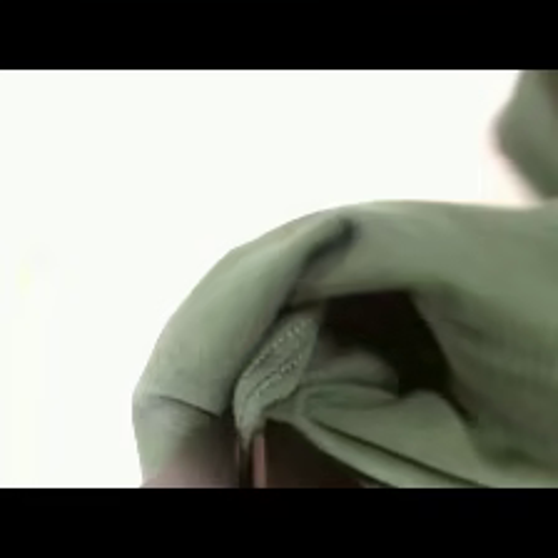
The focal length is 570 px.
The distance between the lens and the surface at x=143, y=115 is 41.7 centimeters.
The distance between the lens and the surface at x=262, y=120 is 35.9 centimeters.
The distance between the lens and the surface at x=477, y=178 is 28.8 centimeters.
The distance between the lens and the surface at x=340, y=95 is 33.3 centimeters.
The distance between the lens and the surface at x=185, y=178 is 39.6 centimeters.
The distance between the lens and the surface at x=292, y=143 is 34.9 centimeters.
